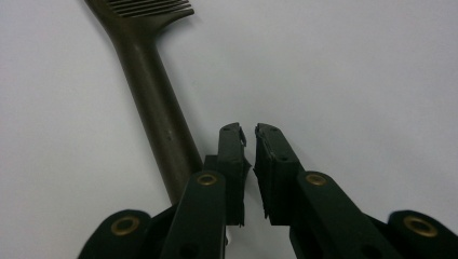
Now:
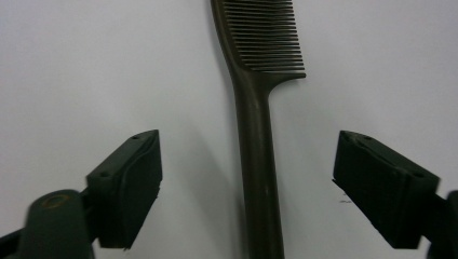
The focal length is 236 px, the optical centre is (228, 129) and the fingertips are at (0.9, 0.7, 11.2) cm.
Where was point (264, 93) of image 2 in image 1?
[147, 38]
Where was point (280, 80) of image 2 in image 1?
[165, 21]
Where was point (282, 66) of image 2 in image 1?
[163, 7]
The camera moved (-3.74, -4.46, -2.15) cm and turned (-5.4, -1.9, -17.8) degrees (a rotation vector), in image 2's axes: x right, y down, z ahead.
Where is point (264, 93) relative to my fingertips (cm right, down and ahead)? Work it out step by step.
Same point in image 1: (147, 38)
Lens distortion: small
With the camera's turn undone = (147, 38) rotated by (5.4, 1.9, 17.8) degrees = (188, -8)
Disparity in y = -8 - 93 = -101 px
Pixels from centre = -8 - 129 = -137 px
Depth = (focal length * move down - pixels from centre * move ahead) / disparity = (236 * (-4.46) - (-137) * (-2.15)) / (-101) = (-1052.56 - 294.55) / (-101) = -1347.11 / (-101) = 13.3 cm
Right of the camera = (x - centre x) * depth / focal length = (264 - 228) * 13.3 / 236 = 2.0 cm
Down from the camera = (y - centre y) * depth / focal length = (93 - 129) * 13.3 / 236 = -2.0 cm
From the fingertips = (right, down, depth) - fingertips = (2.0, -2.0, 13.3) - (0.9, 0.7, 11.2) = (1.1, -2.7, 2.1) cm
Between the fingers? no
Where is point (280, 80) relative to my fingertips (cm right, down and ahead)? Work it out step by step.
Same point in image 1: (165, 21)
Lens distortion: small
With the camera's turn undone = (165, 21) rotated by (5.4, 1.9, 17.8) degrees = (211, -20)
Disparity in y = -20 - 80 = -100 px
Pixels from centre = -20 - 129 = -149 px
Depth = (focal length * move down - pixels from centre * move ahead) / disparity = (236 * (-4.46) - (-149) * (-2.15)) / (-100) = (-1052.56 - 320.35) / (-100) = -1372.91 / (-100) = 13.7 cm
Right of the camera = (x - centre x) * depth / focal length = (280 - 228) * 13.7 / 236 = 3.0 cm
Down from the camera = (y - centre y) * depth / focal length = (80 - 129) * 13.7 / 236 = -2.8 cm
From the fingertips = (right, down, depth) - fingertips = (3.0, -2.8, 13.7) - (0.9, 0.7, 11.2) = (2.1, -3.5, 2.5) cm
Between the fingers? no
